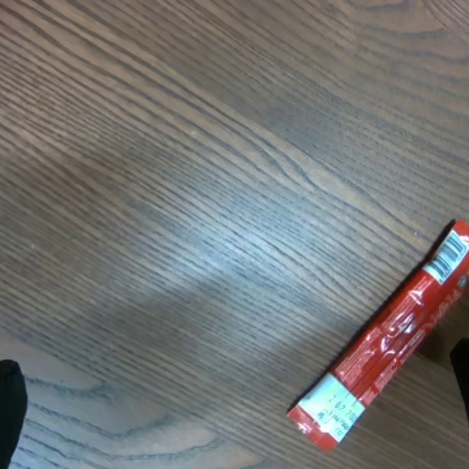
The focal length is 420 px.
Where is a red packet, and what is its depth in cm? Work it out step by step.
Location: (326, 412)
Opposite edges: (374, 318), (412, 352)
Size in pixels = sqrt((412 - 374)**2 + (352 - 318)**2) = 51 px
True size ~ 2.9 cm
Distance = focal length * true size / size in pixels = 420 * 2.9 / 51 = 23.9 cm
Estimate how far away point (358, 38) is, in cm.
25.3
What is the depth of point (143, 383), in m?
0.220
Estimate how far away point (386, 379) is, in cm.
24.0
